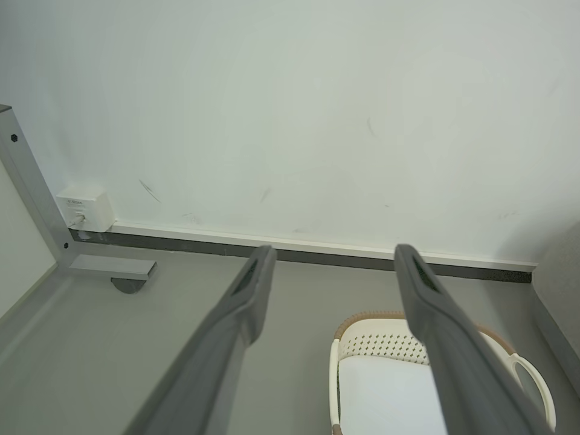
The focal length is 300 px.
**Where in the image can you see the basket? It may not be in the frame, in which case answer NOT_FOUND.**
(381, 344)

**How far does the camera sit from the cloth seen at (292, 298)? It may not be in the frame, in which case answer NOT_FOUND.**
NOT_FOUND

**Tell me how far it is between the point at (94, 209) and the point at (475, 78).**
Approximately 0.831 metres.

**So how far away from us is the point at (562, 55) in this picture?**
I'd say 0.453 metres.

